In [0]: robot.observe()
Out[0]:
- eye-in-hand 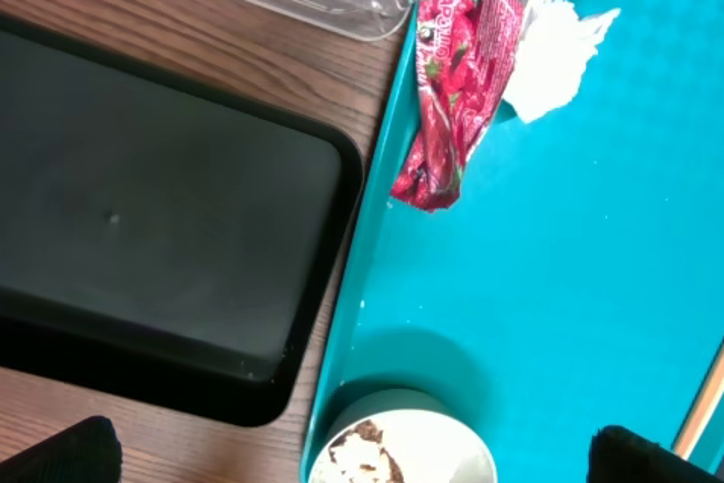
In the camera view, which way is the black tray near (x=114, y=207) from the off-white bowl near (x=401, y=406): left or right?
Left.
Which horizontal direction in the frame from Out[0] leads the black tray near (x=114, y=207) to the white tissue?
Right.
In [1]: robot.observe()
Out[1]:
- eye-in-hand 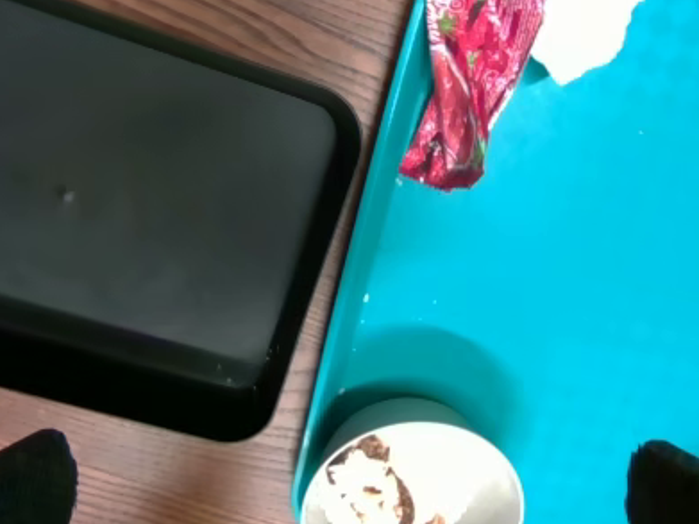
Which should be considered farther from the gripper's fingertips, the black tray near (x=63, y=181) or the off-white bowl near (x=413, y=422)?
The black tray.
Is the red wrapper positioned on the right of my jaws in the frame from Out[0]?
Yes.
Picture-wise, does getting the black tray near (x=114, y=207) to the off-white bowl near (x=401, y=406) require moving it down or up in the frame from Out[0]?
Down.
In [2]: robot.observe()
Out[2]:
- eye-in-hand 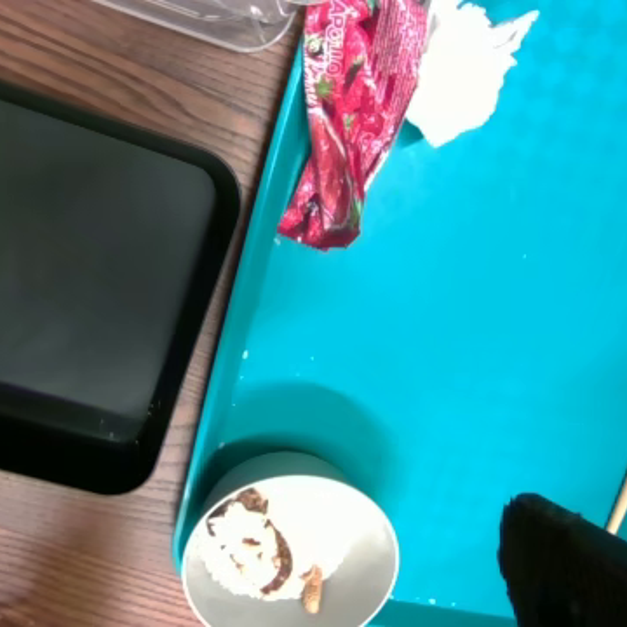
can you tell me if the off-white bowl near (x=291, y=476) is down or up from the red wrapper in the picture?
Down.
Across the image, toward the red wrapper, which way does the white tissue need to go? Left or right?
Left.
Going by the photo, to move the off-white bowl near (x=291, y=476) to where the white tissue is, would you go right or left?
Right.
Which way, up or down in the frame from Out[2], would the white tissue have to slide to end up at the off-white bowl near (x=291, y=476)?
Down.
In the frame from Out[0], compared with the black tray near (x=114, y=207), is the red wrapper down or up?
Up.
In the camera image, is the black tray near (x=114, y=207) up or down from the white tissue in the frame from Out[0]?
Down.
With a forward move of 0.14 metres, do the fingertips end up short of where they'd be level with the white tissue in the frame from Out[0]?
Yes.
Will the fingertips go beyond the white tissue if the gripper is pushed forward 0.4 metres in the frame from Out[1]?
Yes.
